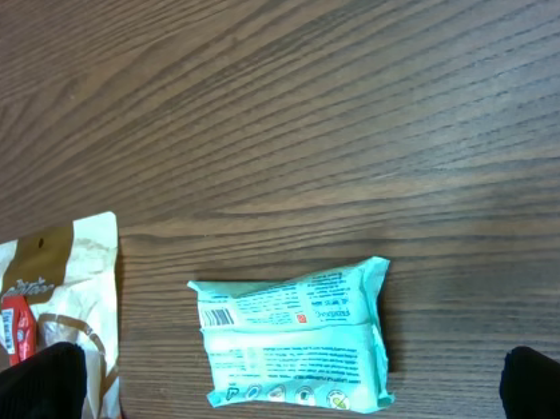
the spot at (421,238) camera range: 0.224 meters
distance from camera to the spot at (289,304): 0.232 meters
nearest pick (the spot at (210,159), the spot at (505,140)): the spot at (505,140)
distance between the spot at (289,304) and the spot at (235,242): 0.061 meters
